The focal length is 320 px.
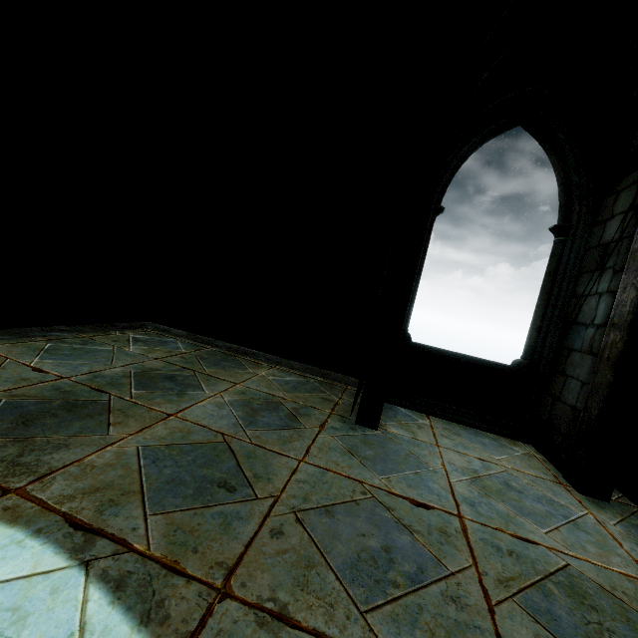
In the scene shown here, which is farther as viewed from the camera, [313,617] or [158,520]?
[158,520]

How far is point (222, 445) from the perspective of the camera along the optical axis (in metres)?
2.50

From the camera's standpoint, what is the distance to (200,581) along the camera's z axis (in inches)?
54.4

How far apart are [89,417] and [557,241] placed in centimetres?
559

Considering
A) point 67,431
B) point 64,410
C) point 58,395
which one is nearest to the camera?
point 67,431

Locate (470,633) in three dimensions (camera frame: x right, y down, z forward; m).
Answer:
(0.67, 1.40, 1.42)

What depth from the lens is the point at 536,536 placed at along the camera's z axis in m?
2.23

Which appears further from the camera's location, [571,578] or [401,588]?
[571,578]

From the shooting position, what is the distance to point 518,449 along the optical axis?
3904 mm

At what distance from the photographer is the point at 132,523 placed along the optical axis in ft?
5.24

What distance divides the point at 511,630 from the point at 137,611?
1.64m

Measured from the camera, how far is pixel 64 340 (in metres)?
4.14

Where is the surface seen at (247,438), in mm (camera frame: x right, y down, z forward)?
(-603, 1007, 2697)

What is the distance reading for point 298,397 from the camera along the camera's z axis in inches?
157

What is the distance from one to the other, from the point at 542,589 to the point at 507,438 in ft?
9.02

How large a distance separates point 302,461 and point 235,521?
33.1 inches

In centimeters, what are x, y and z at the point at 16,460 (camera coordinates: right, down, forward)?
(-176, 82, 185)

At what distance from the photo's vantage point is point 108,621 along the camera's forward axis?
3.80 feet

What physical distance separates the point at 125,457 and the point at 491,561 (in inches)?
93.3

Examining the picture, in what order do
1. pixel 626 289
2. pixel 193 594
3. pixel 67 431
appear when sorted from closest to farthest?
pixel 193 594 < pixel 67 431 < pixel 626 289

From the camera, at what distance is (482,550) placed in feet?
6.47

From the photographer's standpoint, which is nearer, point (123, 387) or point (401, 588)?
point (401, 588)

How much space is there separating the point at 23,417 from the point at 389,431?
3208mm
